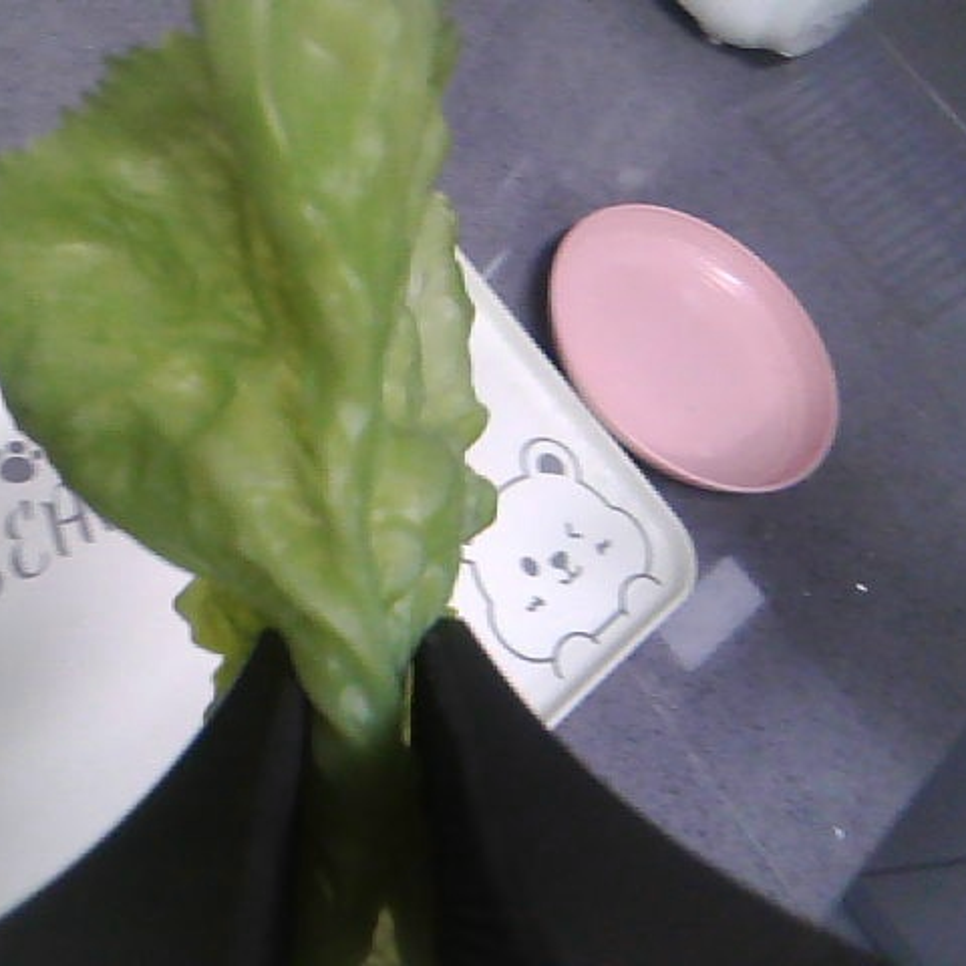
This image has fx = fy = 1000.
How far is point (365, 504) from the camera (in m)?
0.105
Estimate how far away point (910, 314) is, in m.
0.731
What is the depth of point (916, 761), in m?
0.533
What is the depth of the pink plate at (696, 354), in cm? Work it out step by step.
Real span ≈ 19.4 cm
Edges: (572, 230), (811, 470)
Apparent span = sqrt((811 - 572)^2 + (470 - 230)^2) = 339 px
Depth = focal length * real span / apparent span = 1000 * 19.4 / 339 = 57.2 cm
